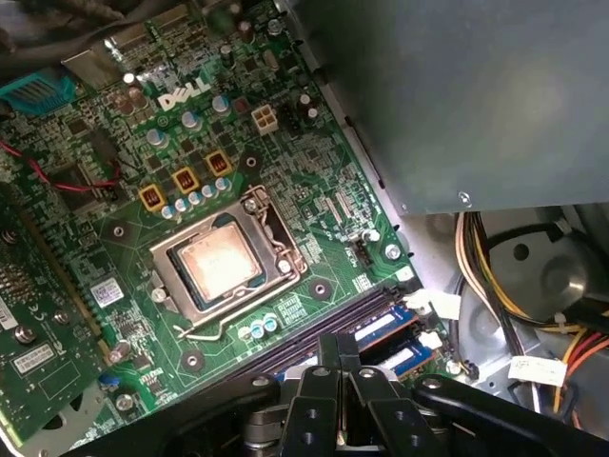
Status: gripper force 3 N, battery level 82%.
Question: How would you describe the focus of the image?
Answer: Slightly soft, but mostly clear

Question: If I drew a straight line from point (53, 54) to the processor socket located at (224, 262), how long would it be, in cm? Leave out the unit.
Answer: 10.8

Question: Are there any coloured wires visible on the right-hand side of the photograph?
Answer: Yes, several coloured wires are visible on the right-hand side.

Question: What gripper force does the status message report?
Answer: 3 N

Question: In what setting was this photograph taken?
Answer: Inside an open computer case

